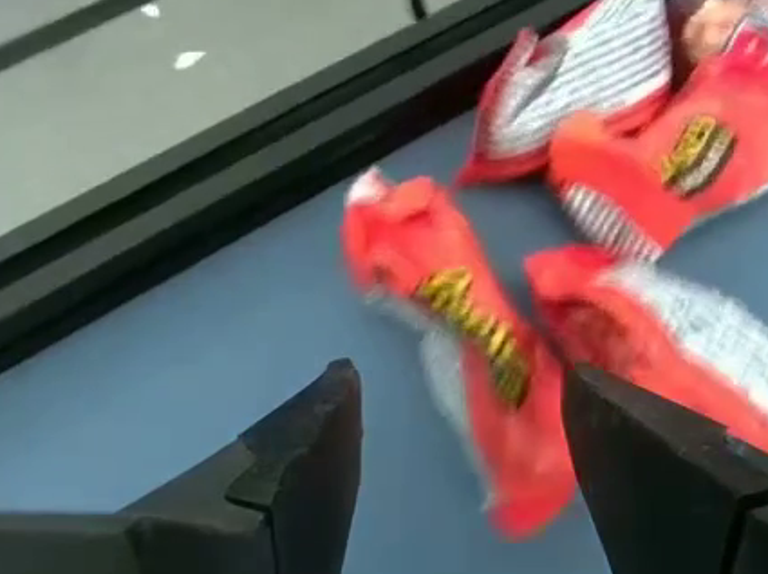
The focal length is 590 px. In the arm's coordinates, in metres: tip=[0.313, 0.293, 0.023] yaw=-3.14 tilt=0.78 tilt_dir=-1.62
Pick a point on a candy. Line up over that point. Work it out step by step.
Candy: pixel (459, 334)
Going straight down, the gripper lands at: (449, 420)
Gap right in the picture ≈ 0.001 m
Gap up in the picture ≈ 0.014 m
Picture right, in the arm's axes = (cos(yaw), sin(yaw)) = (cos(-3.14), sin(-3.14)) = (-1.000, -0.002)
Picture up, in the arm's axes = (-sin(yaw), cos(yaw)) = (0.002, -1.000)
Move = gap right * picture right + gap up * picture up = 0.001 * (-1.000, -0.002) + 0.014 * (0.002, -1.000) = (-0.001, -0.014) m
New position = tip + move = (0.313, 0.293) + (-0.001, -0.014) = (0.312, 0.279) m
Length of the move = sqrt((-0.001)^2 + (-0.014)^2) = 0.014 m
Lined up to begin with (within 0.02 m)? 0.014 < 0.02, so yes
